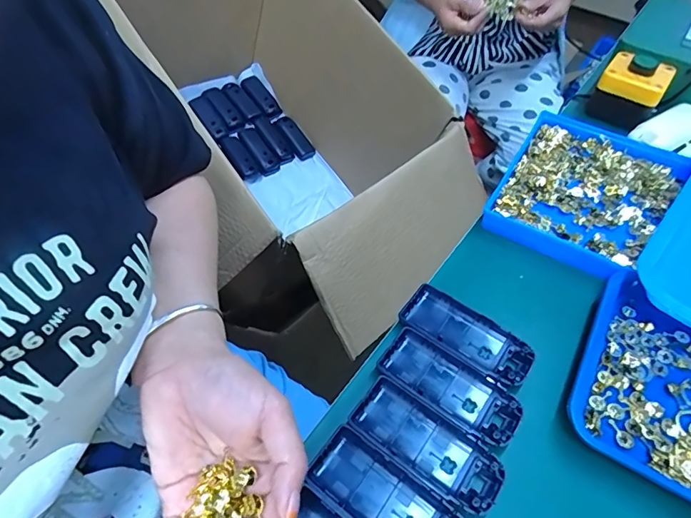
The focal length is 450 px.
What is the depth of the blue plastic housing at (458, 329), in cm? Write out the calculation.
Opposite edges: (409, 299), (528, 372)
Real size ≈ 11.3 cm
Size in the image = √((528 - 409)² + (372 - 299)²) = 140 px
Depth = focal length · real size / size in the image = 450 · 11.3 / 140 = 36.3 cm
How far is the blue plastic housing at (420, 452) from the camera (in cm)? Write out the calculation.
Opposite edges: (367, 396), (496, 496)
Real size ≈ 11.3 cm
Size in the image = √((496 - 367)² + (496 - 396)²) = 163 px
Depth = focal length · real size / size in the image = 450 · 11.3 / 163 = 31.2 cm
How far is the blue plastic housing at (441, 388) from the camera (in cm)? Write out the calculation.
Opposite edges: (390, 347), (515, 429)
Real size ≈ 11.3 cm
Size in the image = √((515 - 390)² + (429 - 347)²) = 149 px
Depth = focal length · real size / size in the image = 450 · 11.3 / 149 = 34.1 cm
